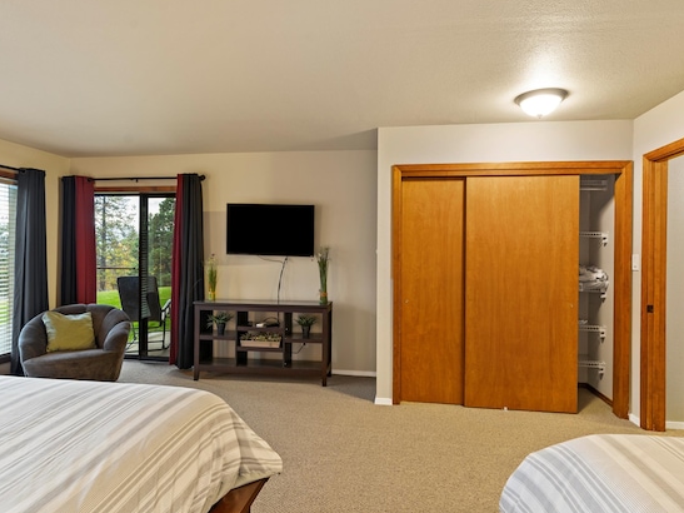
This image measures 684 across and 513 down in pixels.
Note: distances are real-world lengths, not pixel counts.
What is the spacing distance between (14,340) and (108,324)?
0.98m

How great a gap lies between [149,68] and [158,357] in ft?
11.6

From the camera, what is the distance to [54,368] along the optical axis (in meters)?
3.56

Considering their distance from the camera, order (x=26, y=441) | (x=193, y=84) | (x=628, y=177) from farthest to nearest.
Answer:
(x=628, y=177), (x=193, y=84), (x=26, y=441)

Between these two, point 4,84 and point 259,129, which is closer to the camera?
point 4,84

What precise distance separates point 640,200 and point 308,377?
10.9 ft

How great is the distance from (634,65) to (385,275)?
2.20 meters

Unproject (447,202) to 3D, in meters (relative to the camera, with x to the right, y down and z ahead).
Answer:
(0.90, -0.47, 3.48)

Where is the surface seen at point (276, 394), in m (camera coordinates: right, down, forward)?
(-0.59, 1.27, 3.79)

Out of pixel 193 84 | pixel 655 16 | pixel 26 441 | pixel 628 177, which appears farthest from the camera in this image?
pixel 628 177

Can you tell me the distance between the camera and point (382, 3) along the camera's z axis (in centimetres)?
173

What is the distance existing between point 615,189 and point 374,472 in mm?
2856

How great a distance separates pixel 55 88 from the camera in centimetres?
277

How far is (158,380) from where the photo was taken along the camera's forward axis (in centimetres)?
423

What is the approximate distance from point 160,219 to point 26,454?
13.1 feet

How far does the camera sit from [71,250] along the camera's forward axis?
4.77 metres

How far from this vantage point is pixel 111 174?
4.93 m

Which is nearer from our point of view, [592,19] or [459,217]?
[592,19]

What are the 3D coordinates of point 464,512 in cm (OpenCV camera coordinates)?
(63, 130, 206)

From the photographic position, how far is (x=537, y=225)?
328 centimetres

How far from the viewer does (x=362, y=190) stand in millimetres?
4396

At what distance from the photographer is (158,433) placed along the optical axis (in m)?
1.41
